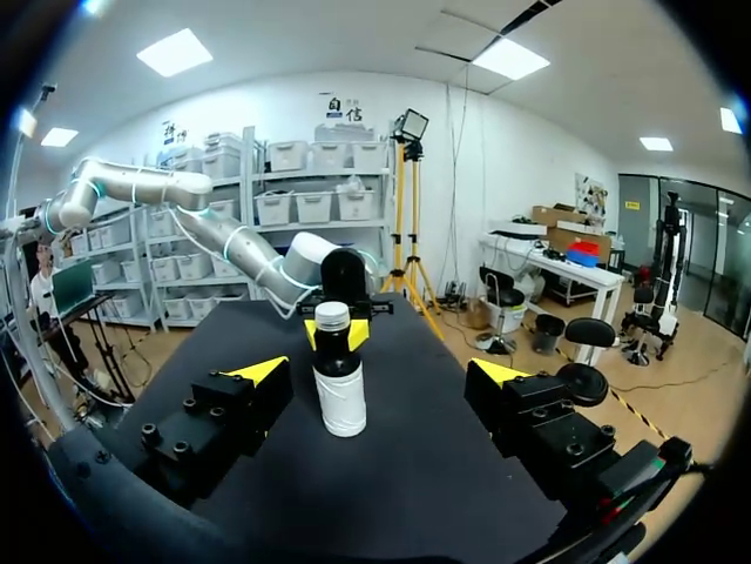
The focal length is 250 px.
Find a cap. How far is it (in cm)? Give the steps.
Position in the image: (332, 314)
Opposite edges: (315, 317), (349, 317)
Apparent size = 349 - 315 = 34 px
Actual size ≈ 3.8 cm
Distance from the camera = focal length × actual size / apparent size = 250 × 3.8 / 34 = 27.9 cm
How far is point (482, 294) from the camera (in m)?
2.830
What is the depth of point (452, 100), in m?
2.152
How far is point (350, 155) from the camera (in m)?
1.802
